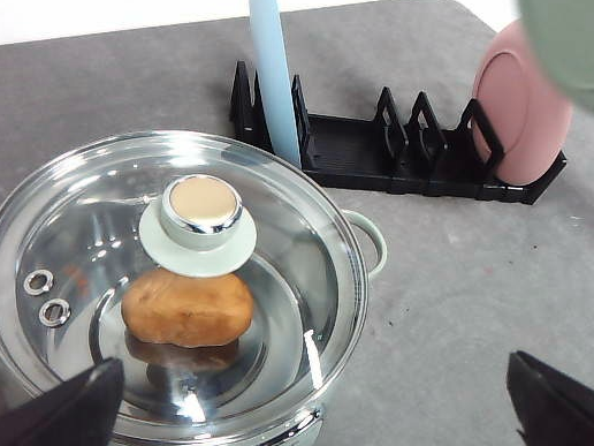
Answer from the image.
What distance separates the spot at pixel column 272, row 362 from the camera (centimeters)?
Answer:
I'd estimate 42.8 centimeters.
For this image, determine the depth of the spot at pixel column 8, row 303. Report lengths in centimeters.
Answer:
Somewhere near 30.8 centimeters.
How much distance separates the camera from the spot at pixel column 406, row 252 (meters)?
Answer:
I'd say 0.590 meters.
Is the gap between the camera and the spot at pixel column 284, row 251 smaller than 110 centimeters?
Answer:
Yep
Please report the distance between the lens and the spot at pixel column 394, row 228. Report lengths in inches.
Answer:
The camera is 24.0 inches from the spot at pixel column 394, row 228.
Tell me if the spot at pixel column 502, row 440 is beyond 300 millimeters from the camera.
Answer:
Yep
